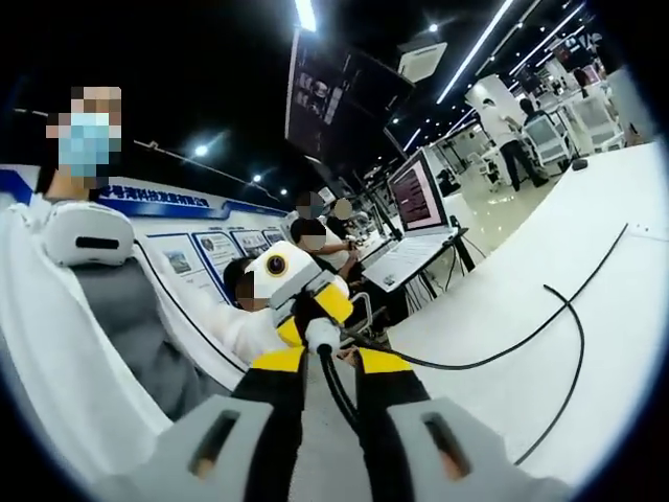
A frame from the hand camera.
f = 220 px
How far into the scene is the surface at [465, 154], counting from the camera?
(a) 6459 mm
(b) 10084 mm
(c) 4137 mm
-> (c) 4137 mm
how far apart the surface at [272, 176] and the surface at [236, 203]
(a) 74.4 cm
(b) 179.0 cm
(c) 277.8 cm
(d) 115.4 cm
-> (d) 115.4 cm
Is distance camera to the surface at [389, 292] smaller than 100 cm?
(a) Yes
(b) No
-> (a) Yes
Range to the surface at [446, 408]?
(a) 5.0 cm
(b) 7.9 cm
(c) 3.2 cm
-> (a) 5.0 cm
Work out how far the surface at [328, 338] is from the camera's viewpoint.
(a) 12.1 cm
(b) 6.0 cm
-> (a) 12.1 cm
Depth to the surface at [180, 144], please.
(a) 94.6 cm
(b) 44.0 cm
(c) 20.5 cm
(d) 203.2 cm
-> (d) 203.2 cm
